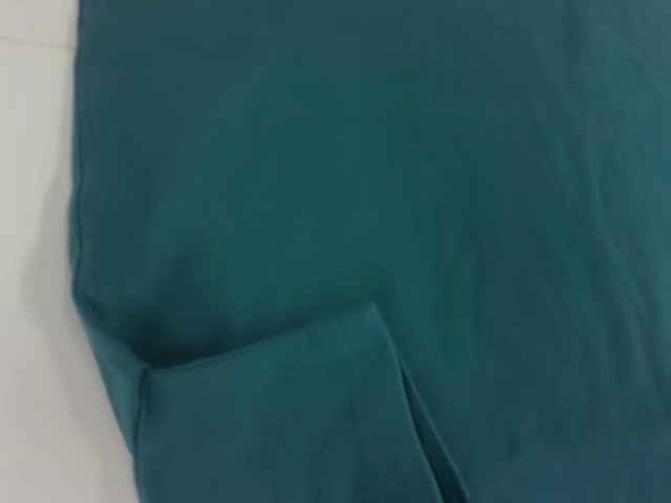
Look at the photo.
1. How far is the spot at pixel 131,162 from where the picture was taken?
Around 10.5 inches.
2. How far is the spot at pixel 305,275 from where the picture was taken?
Around 10.6 inches.
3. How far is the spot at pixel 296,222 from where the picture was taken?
Around 11.0 inches.
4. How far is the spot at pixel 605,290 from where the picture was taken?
Around 12.7 inches.
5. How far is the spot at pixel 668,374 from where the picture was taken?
Around 12.3 inches.
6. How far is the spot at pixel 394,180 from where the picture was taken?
Around 12.2 inches.
